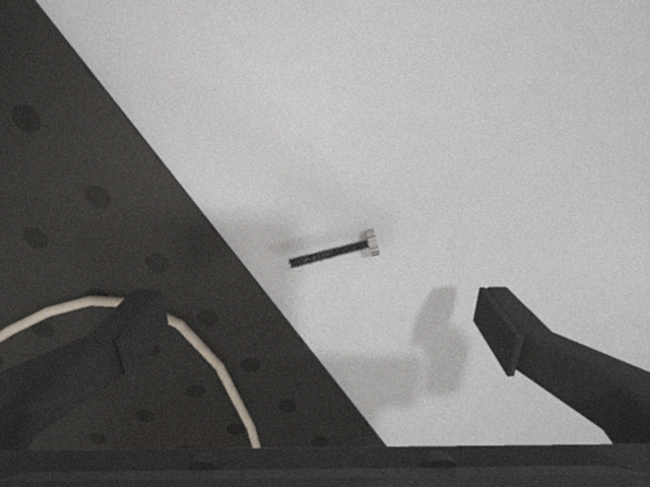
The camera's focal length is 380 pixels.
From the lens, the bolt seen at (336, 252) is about 13.1 cm away.
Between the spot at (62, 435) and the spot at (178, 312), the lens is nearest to the spot at (178, 312).
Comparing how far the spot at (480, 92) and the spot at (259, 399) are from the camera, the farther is the spot at (259, 399).
